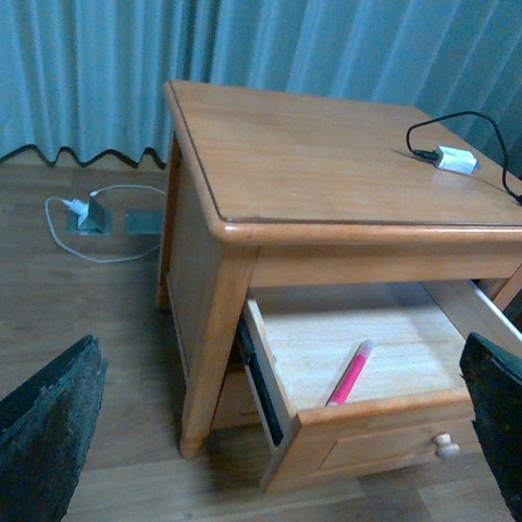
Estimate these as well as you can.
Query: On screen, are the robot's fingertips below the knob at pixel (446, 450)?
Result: No.
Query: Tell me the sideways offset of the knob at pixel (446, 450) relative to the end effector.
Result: Roughly 21.0cm right for the knob at pixel (446, 450).
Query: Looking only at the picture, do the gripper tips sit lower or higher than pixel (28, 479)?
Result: In the picture, the gripper tips appear higher than pixel (28, 479).
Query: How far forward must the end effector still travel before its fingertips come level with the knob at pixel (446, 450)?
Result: Roughly 21.2cm ahead of the tips.
